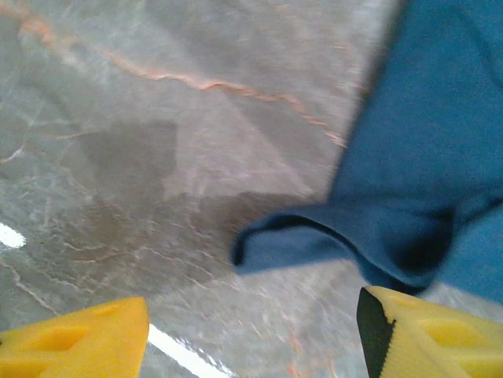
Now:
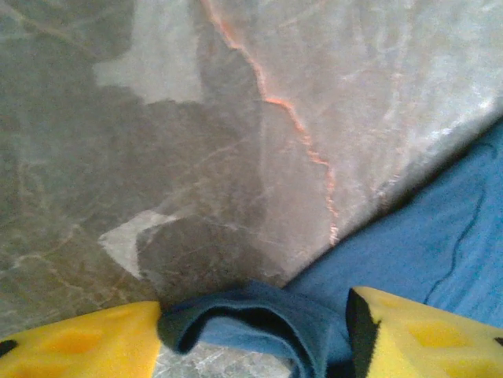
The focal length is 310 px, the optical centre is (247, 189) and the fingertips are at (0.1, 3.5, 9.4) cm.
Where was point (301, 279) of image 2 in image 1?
[337, 184]
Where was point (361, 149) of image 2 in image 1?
[302, 68]
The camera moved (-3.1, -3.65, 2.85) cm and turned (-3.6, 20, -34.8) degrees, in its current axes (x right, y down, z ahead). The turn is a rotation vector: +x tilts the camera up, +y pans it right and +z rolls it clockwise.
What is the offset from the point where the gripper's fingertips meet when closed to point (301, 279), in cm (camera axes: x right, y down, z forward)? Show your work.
In image 1: (337, 184)
Lens distortion: small
Without the rotation = (337, 184) rotated by (3.6, -20, 34.8) degrees = (226, 185)
Disparity in y = 185 - 279 = -94 px
Pixels from centre = 185 - 189 = -4 px
Depth = (focal length × move down - pixels from centre × move ahead) / disparity = (310 × (-3.65) - (-4) × 2.85) / (-94) = (-1131.5 - (-11.4)) / (-94) = -1120.1 / (-94) = 11.9 cm
Right of the camera = (x - centre x) × depth / focal length = (301 - 247) × 11.9 / 310 = 2.1 cm
Down from the camera = (y - centre y) × depth / focal length = (279 - 189) × 11.9 / 310 = 3.5 cm
From the fingertips = (right, down, depth) - fingertips = (2.1, 3.5, 11.9) - (0.1, 3.5, 9.4) = (2.0, 0.0, 2.5) cm
Between the fingers? no
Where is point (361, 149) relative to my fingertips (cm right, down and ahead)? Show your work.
In image 1: (302, 68)
Lens distortion: small
Without the rotation = (302, 68) rotated by (3.6, -20, 34.8) degrees = (264, 72)
Disparity in x = 264 - 361 = -97 px
Pixels from centre = 264 - 247 = 17 px
Depth = (focal length × move right - pixels from centre × move ahead) / disparity = (310 × (-3.1) - 17 × 2.85) / (-97) = (-961 - 48.45) / (-97) = -1009.45 / (-97) = 10.4 cm
Right of the camera = (x - centre x) × depth / focal length = (361 - 247) × 10.4 / 310 = 3.8 cm
Down from the camera = (y - centre y) × depth / focal length = (149 - 189) × 10.4 / 310 = -1.3 cm
From the fingertips = (right, down, depth) - fingertips = (3.8, -1.3, 10.4) - (0.1, 3.5, 9.4) = (3.7, -4.8, 1.0) cm
Between the fingers? no
